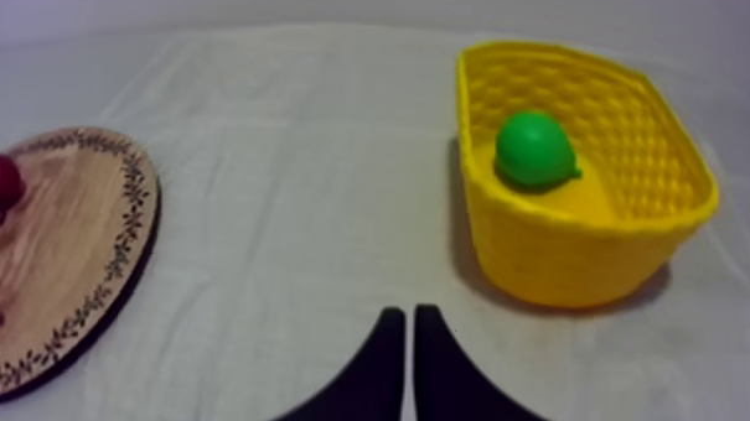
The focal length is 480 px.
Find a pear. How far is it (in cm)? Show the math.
Pixel: (536, 150)
Edge pixels: (514, 114), (548, 190)
Size in pixels = √((548 - 514)² + (190 - 114)²) = 83 px
Real size ≈ 6.9 cm
Depth = focal length × real size / size in pixels = 480 × 6.9 / 83 = 39.9 cm
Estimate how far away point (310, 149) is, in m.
0.42
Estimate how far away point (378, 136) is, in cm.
44.5
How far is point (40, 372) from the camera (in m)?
0.23
